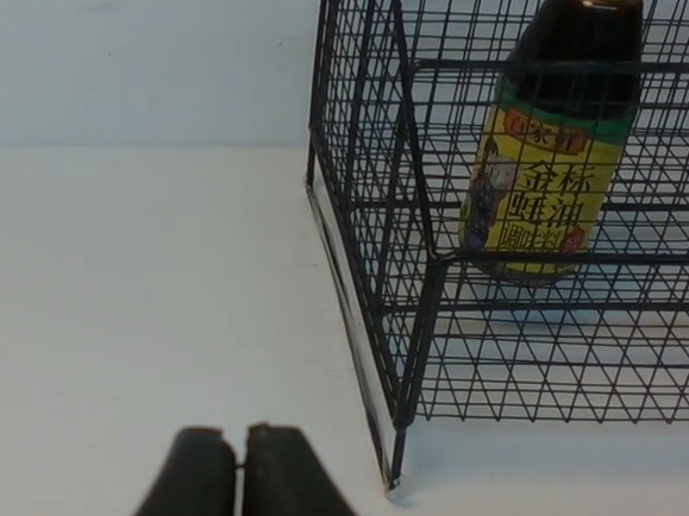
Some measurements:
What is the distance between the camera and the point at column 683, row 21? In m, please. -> Around 0.63m.
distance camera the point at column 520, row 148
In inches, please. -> Around 18in.
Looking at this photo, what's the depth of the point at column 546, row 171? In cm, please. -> Around 45cm.
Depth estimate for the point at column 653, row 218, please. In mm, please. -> Around 624mm.
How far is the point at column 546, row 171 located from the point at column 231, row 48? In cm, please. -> Around 23cm.
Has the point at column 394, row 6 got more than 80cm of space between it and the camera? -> No.
